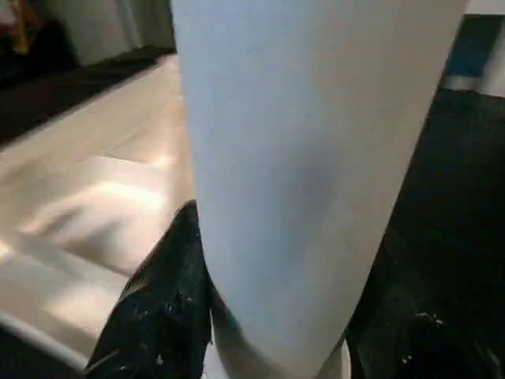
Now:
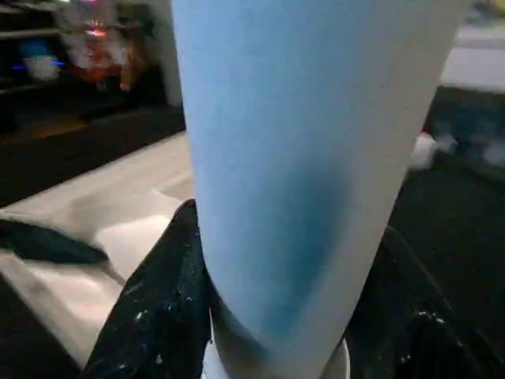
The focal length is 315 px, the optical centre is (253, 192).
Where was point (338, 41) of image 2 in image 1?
out of view
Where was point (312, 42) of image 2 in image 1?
out of view
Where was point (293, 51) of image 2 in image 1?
out of view
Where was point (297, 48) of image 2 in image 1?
out of view
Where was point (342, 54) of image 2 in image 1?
out of view
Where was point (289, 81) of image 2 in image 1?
out of view
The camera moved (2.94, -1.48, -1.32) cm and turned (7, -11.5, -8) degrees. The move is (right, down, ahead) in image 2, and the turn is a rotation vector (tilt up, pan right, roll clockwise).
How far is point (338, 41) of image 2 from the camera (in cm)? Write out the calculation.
Match in image 1: out of view, so can't triangulate
Depth ≈ 3.9 cm
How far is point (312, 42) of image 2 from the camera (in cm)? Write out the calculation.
Match in image 1: out of view, so can't triangulate
Depth ≈ 3.9 cm
